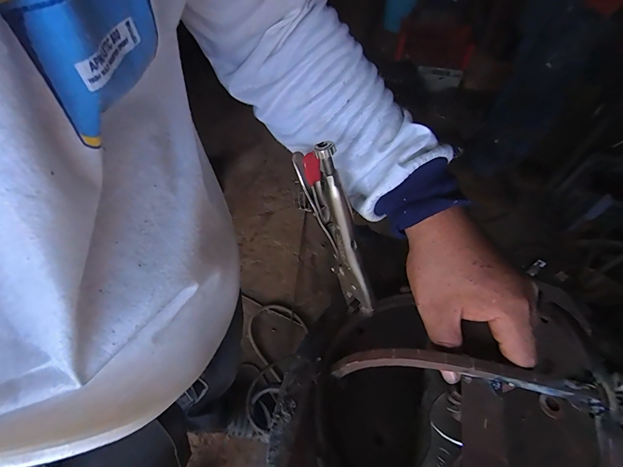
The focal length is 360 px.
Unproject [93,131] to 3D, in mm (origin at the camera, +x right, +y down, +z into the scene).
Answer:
(-96, -45, 158)

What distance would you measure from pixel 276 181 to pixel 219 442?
43.75 inches

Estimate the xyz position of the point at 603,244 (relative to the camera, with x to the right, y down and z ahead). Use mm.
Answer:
(1320, 51, 1615)

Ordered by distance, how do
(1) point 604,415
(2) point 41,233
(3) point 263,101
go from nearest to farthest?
(2) point 41,233, (1) point 604,415, (3) point 263,101

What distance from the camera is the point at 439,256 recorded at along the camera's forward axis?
255 millimetres

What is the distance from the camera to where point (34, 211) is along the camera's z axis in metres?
0.14

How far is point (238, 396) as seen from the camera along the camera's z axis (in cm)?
108.7

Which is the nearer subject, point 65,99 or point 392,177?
point 65,99

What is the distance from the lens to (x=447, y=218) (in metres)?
0.26

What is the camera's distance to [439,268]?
0.25m

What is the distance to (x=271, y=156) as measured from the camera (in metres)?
1.79

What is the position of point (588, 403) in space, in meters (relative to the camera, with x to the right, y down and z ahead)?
(0.180, 0.111, 0.233)

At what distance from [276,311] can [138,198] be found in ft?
3.65

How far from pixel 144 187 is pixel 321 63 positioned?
164 millimetres

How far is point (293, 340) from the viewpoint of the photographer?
120.9 cm

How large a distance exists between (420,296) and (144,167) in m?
0.20

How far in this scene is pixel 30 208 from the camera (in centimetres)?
14.0

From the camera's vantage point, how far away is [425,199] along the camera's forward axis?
0.27 m

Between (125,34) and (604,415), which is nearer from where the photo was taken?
(125,34)

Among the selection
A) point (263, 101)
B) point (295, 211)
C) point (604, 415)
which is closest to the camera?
point (604, 415)

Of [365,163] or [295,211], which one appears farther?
[295,211]

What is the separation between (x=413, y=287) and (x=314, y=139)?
143 mm

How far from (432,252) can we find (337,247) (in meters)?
0.08
